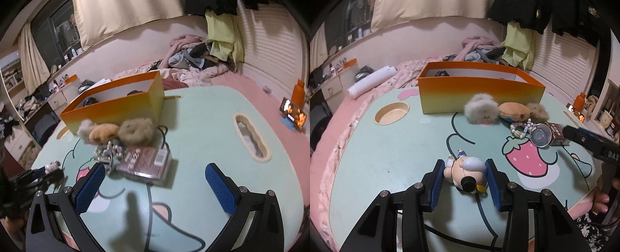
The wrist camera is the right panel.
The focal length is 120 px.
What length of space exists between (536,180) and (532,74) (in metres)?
1.098

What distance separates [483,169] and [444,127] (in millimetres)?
97

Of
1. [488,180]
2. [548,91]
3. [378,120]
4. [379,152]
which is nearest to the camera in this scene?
[488,180]

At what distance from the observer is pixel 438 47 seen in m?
1.044

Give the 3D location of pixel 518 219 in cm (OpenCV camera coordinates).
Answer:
(2.8, 4.6, 4.4)

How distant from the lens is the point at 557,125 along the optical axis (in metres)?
0.164

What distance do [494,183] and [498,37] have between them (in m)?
1.535

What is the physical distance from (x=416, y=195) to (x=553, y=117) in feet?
0.994

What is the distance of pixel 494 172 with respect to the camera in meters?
0.089

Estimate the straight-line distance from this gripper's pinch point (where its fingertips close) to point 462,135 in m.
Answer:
0.043

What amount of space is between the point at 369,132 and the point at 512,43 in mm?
1151

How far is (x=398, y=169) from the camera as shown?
0.118m

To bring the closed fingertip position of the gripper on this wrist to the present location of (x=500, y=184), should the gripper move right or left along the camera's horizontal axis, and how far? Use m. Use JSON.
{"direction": "right", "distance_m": 0.026}

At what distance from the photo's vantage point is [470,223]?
0.267 feet

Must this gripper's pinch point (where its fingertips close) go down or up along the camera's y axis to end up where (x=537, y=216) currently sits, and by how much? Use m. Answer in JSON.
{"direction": "down", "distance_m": 0.021}

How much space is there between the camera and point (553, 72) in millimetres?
660

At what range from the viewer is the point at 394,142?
14.6cm

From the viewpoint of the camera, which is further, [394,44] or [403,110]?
[394,44]

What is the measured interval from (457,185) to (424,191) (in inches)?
1.27

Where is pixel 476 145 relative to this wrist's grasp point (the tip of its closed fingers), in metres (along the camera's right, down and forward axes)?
(0.016, -0.014, 0.022)

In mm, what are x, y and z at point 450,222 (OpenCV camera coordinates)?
(-12, 82, 82)

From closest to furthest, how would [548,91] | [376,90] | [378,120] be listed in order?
[378,120], [376,90], [548,91]

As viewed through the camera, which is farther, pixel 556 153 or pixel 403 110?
pixel 403 110

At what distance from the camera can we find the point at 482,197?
0.102 m

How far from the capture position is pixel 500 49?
2.722 ft

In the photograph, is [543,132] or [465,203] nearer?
[465,203]

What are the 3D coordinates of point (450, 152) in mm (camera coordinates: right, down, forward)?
(-17, 28, 141)
